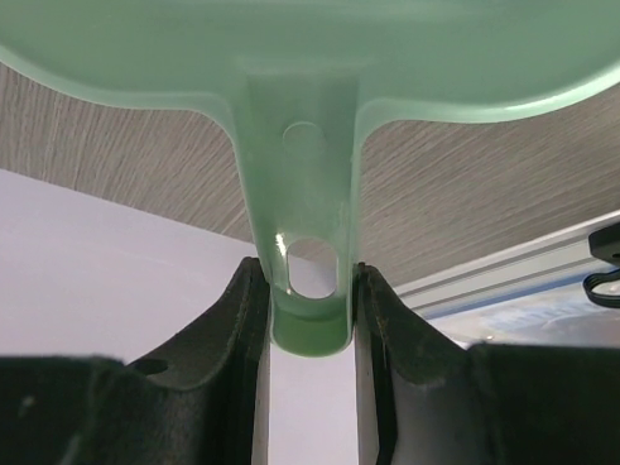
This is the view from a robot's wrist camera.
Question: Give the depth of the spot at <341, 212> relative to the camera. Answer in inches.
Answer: roughly 4.6 inches

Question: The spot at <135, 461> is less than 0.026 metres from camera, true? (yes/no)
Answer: no

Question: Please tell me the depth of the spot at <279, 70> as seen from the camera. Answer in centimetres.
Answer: roughly 10.2 centimetres

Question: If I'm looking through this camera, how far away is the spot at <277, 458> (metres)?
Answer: roughly 0.360 metres

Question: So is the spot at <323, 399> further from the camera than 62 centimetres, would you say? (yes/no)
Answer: no

